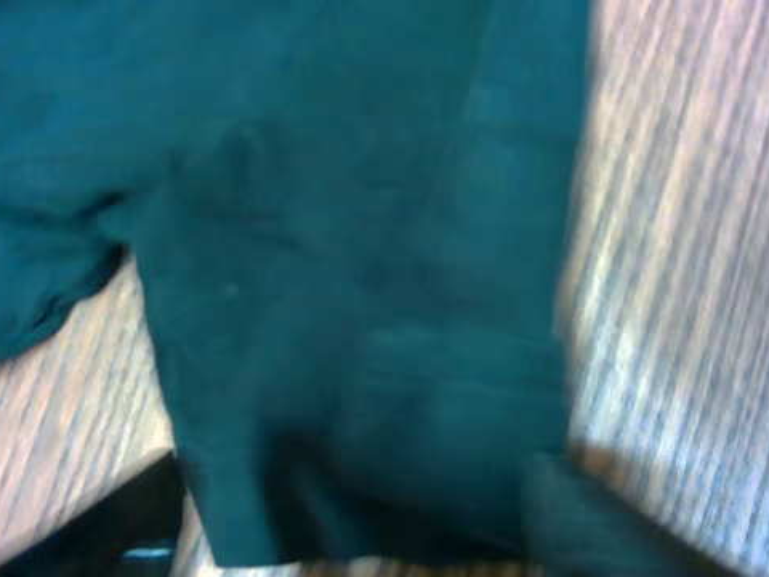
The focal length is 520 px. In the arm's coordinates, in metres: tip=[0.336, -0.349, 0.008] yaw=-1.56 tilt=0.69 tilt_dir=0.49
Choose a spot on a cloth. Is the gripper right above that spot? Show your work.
Cloth: pixel (311, 146)
Where the gripper would land: (388, 464)
Gap right in the image ≈ -0.019 m
Gap up in the image ≈ 0.074 m
Image right, in the arm's axes = (cos(yaw), sin(yaw)) = (cos(-1.56), sin(-1.56)) = (0.011, -1.000)
Image up, in the arm's axes = (-sin(yaw), cos(yaw)) = (1.000, 0.011)
Move = gap right × image right + gap up × image up = -0.019 × (0.011, -1.000) + 0.074 × (1.000, 0.011) = (0.074, 0.020) m
New position = tip + move = (0.336, -0.349) + (0.074, 0.020) = (0.410, -0.329) m
Length of the move = √(0.074² + 0.020²) = 0.077 m
Lined up (within 0.02 m)? 0.077 ≥ 0.02, so no
